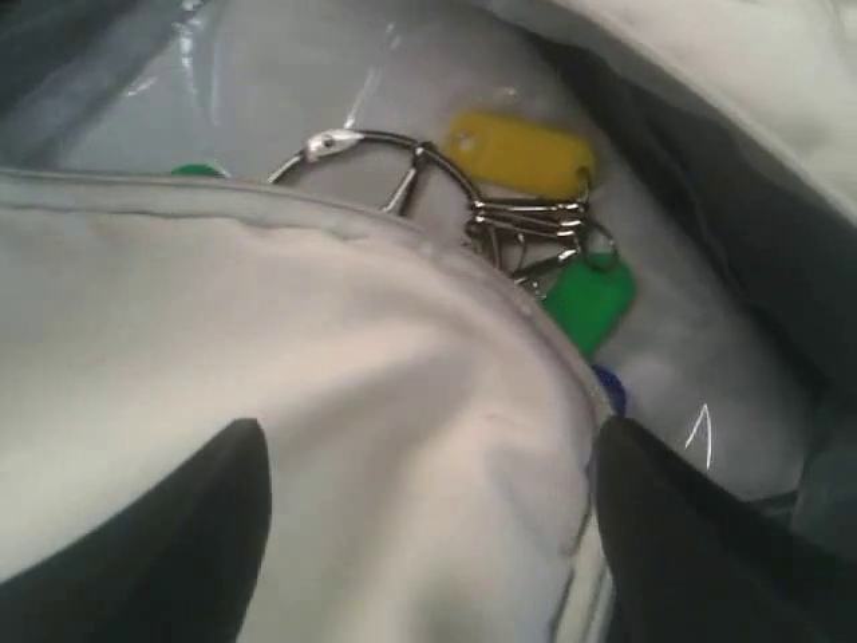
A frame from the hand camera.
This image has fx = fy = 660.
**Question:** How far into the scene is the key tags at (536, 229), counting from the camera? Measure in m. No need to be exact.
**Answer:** Looks like 0.20 m.

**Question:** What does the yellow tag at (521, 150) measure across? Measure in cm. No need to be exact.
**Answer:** About 2 cm.

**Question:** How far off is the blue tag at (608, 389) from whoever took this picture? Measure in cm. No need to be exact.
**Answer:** Estimated at 20 cm.

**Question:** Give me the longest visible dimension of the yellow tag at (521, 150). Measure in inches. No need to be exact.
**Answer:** Looks like 2 in.

